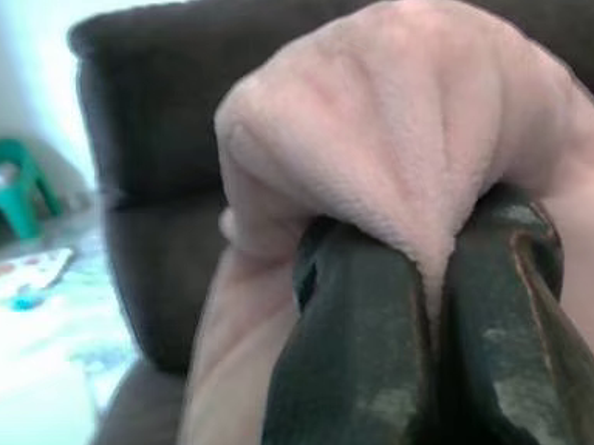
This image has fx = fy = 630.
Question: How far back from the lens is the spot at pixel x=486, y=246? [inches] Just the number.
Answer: 2.8

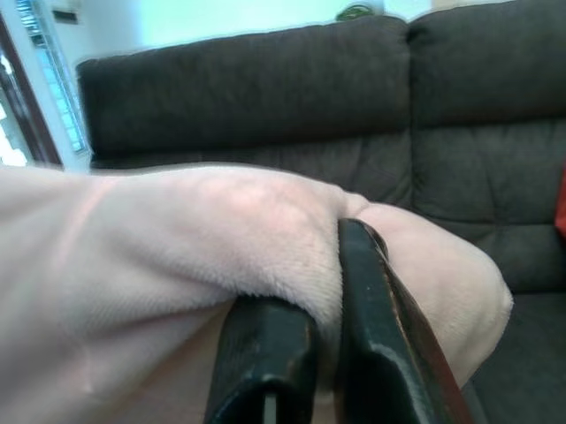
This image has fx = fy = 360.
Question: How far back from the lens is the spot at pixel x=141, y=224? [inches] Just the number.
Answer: 2.9

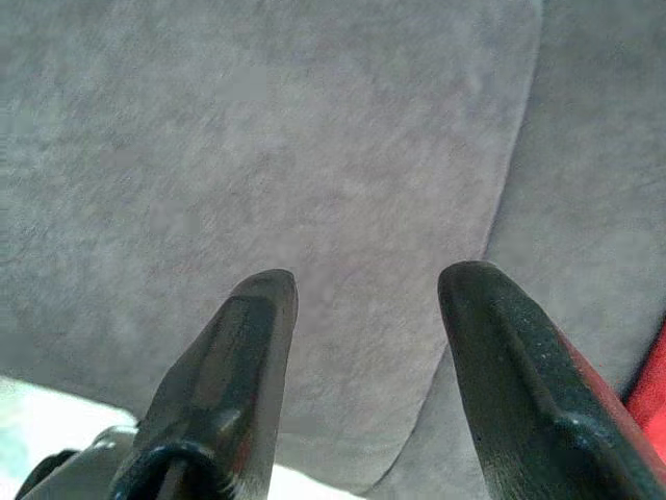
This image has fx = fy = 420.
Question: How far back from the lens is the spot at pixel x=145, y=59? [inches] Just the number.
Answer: 8.2

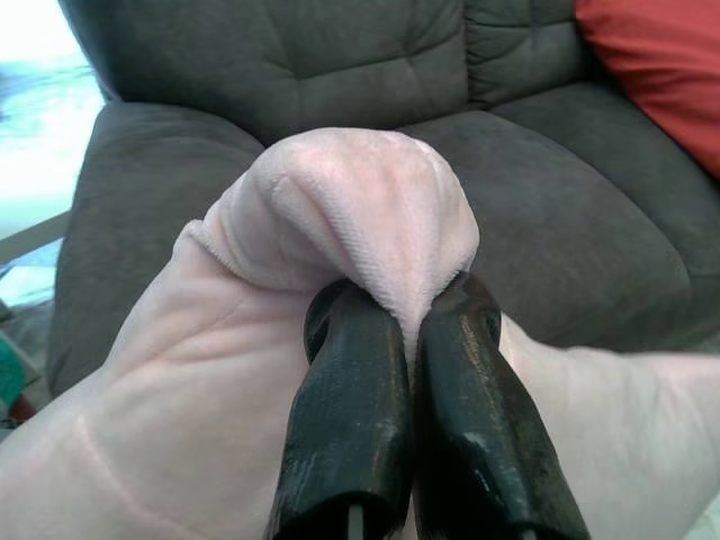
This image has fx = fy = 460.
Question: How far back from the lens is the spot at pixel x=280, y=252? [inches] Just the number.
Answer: 4.0

